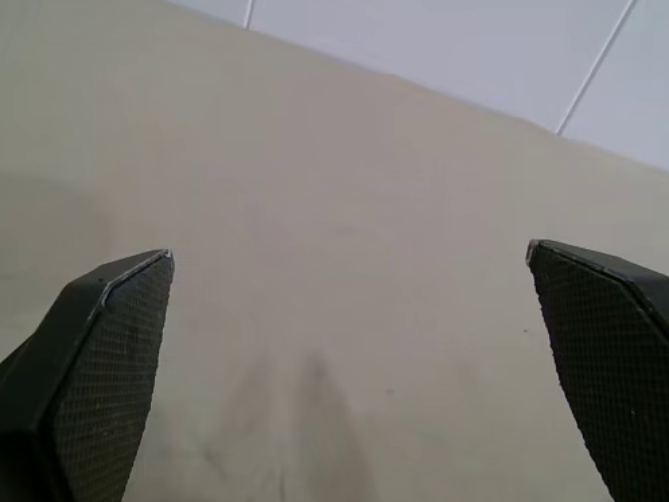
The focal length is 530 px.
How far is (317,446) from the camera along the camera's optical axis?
163 millimetres

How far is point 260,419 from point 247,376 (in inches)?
0.67

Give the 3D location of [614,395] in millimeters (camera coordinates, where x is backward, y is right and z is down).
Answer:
(-79, 40, 21)

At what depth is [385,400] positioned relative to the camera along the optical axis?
184 mm

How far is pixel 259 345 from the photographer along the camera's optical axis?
18.9cm

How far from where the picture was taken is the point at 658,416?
70 millimetres

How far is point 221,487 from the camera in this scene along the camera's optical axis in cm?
14.1

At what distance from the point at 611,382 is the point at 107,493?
73 mm

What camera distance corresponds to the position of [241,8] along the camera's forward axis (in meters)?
0.560

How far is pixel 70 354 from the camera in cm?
6.2

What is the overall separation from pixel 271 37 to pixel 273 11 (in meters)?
0.027

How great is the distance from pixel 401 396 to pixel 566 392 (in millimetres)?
99

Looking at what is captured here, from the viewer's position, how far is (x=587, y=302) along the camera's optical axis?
0.282ft

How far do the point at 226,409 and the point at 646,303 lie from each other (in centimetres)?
12.2

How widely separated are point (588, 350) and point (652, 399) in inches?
0.59

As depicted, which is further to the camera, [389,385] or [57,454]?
[389,385]

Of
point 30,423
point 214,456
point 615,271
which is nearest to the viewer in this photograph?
point 30,423

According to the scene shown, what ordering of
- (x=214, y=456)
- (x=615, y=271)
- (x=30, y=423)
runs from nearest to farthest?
(x=30, y=423) → (x=615, y=271) → (x=214, y=456)

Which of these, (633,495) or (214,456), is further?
(214,456)

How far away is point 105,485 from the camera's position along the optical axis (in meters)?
0.070

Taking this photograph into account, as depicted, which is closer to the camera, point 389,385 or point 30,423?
point 30,423

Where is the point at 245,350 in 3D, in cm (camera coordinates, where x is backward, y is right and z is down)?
(-18.4, -3.1, 3.4)

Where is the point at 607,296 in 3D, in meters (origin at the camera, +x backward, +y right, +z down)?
(-0.080, 0.040, 0.007)
